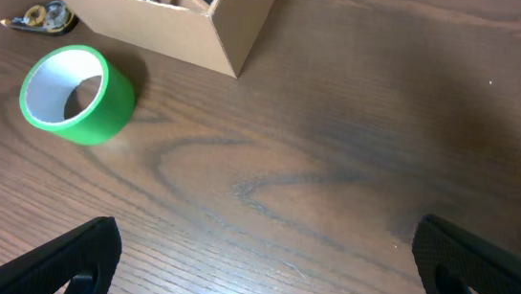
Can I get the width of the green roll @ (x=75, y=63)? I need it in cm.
My estimate is 9.8 cm.
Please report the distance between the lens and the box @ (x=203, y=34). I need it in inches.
10.2 in.
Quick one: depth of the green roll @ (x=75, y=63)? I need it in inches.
It's about 12.4 in away.
